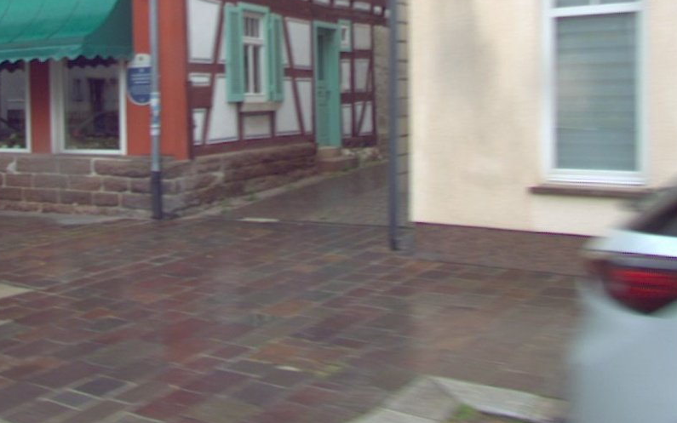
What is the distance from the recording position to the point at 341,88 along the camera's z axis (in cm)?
1554

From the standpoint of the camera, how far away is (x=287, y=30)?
13.3 m

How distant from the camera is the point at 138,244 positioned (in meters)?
10.4

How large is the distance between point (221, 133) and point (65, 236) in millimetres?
2487

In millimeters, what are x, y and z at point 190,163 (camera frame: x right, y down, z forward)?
(-1834, -563, 10577)

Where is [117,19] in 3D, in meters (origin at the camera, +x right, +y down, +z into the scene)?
(-2.68, -2.30, 10.11)

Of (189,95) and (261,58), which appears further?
(261,58)

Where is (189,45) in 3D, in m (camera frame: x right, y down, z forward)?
(-1.85, -2.03, 10.55)

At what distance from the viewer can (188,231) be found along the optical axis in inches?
364

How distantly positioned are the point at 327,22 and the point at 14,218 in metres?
6.51

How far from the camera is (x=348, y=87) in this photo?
1588 centimetres

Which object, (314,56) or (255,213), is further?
(314,56)

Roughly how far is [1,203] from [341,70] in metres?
6.71

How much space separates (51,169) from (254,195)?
2791mm

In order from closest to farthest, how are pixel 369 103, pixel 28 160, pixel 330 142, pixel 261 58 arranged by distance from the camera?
pixel 28 160
pixel 261 58
pixel 330 142
pixel 369 103

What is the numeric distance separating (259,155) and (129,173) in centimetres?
243

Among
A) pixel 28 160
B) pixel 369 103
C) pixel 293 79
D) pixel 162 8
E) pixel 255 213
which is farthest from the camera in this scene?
pixel 369 103

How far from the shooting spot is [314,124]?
14427 millimetres

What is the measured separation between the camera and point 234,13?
1158cm

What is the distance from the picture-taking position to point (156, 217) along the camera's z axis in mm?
10241

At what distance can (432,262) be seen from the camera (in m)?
9.14

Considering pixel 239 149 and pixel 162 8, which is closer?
pixel 162 8

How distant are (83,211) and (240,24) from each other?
3.36 metres
